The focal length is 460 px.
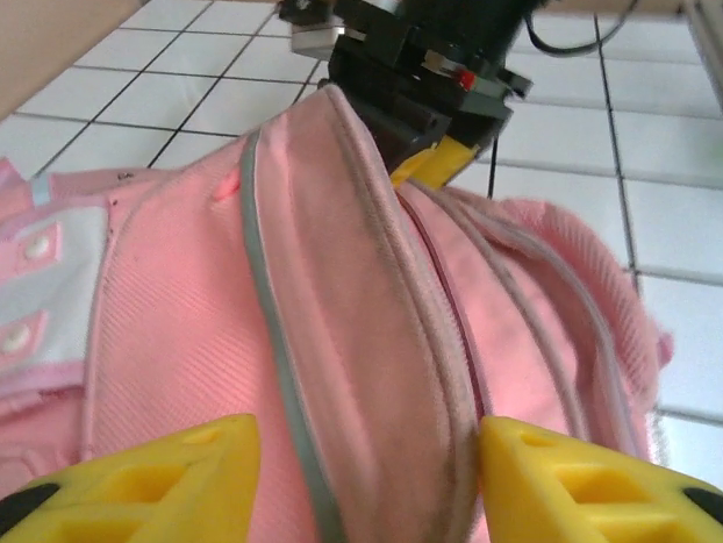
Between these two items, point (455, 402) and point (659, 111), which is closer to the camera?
point (455, 402)

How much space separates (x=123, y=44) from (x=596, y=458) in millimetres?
679

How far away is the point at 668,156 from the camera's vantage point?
1.242ft

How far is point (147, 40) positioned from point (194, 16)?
0.08 meters

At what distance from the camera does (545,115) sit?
0.42 m

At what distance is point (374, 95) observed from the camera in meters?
0.21

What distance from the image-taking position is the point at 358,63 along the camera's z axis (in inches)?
8.20

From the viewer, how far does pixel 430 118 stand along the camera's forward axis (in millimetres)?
196

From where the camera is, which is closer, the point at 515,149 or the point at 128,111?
the point at 515,149

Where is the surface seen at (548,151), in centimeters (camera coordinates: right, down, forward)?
(16.0, -10.2, 39.2)

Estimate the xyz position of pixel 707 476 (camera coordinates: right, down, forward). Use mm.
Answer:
(173, 102, 227)

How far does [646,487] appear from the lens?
0.214ft

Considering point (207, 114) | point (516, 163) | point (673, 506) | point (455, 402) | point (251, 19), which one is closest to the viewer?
point (673, 506)

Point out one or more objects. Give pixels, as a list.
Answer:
- bag (339, 342)
- zip (442, 277)

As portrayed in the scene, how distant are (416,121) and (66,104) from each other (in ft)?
1.52

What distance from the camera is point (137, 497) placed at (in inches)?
2.86

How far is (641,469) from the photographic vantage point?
7.0cm
